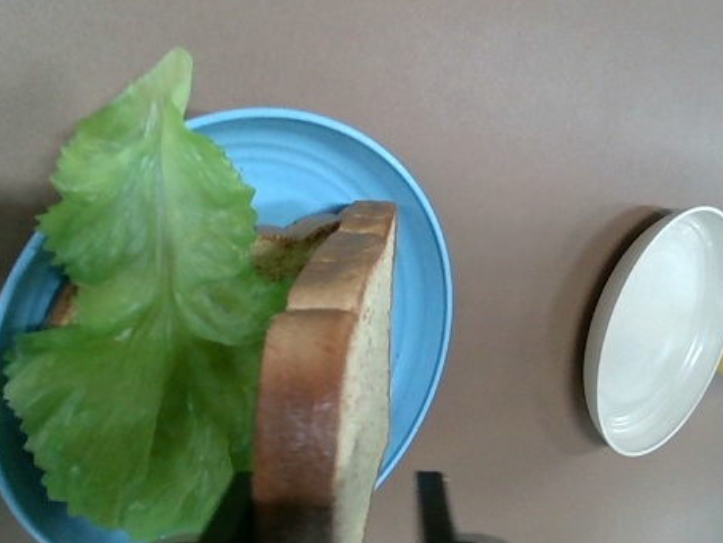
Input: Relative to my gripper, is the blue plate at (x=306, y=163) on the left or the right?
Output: left
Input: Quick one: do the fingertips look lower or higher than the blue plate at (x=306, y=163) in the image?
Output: lower
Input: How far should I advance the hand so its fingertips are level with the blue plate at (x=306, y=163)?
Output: 9.8 cm
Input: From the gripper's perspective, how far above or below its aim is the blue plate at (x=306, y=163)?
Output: 9.9 cm up
